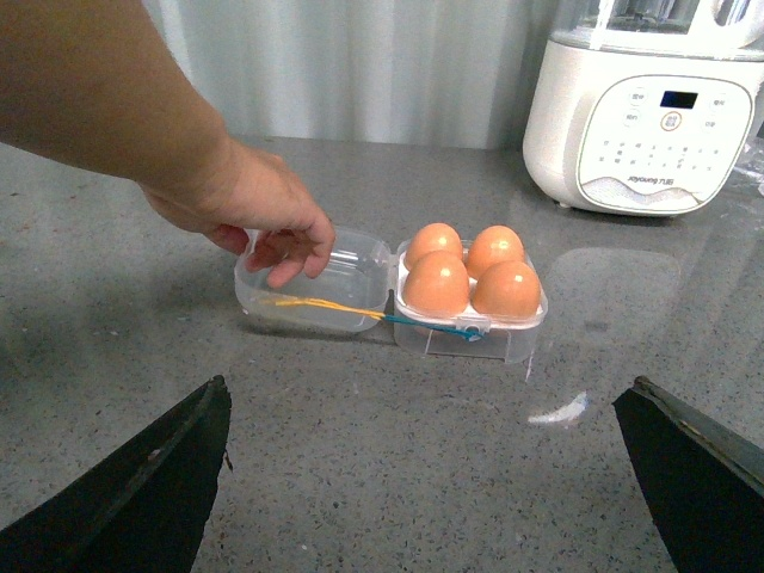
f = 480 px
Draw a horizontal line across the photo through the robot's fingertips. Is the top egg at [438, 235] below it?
No
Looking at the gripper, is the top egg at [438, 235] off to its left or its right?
Right
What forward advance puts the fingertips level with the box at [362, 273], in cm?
28.3 cm
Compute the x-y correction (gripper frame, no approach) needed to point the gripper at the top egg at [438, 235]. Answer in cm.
Right by 3.2 cm, then down by 6.4 cm
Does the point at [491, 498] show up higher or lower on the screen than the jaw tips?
Lower
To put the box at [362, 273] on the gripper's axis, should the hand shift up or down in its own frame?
Down
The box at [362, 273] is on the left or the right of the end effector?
Left
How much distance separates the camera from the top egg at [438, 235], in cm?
33.8 cm
